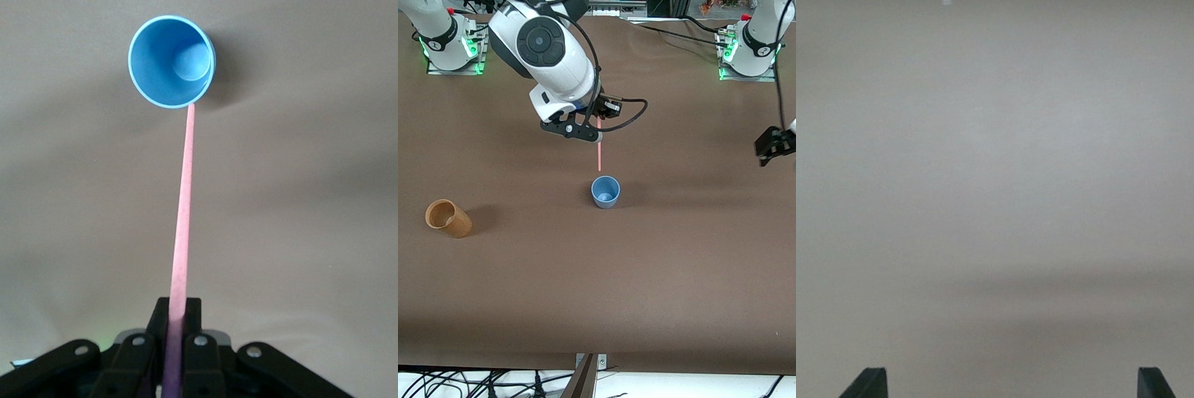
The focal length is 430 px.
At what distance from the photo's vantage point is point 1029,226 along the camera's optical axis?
563 millimetres

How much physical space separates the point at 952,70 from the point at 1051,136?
0.504 ft

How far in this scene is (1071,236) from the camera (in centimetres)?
55.6

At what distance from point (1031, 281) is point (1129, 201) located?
0.168 m

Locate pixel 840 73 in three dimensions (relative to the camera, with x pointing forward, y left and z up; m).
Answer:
(0.583, 0.199, 0.164)

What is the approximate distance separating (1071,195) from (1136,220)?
0.299ft

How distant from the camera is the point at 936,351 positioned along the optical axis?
59.6cm

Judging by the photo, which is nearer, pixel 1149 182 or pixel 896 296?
pixel 1149 182

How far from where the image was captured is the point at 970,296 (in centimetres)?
58.4

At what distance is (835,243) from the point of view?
603mm

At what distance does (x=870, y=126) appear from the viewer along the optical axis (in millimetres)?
584

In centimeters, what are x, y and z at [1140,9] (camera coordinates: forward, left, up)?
(52.1, -18.2, 23.7)

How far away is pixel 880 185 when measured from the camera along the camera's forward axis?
588 mm

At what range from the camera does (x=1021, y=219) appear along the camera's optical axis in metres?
0.564

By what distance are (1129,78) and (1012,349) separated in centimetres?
39.3

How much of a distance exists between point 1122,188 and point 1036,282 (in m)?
0.169

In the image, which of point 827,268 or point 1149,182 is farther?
point 827,268

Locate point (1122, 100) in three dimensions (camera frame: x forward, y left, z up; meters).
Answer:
(0.533, -0.163, 0.126)

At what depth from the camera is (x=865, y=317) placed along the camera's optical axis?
60.5 cm

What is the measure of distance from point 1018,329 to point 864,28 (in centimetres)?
44.6

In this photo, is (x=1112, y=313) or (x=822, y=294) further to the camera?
(x=822, y=294)
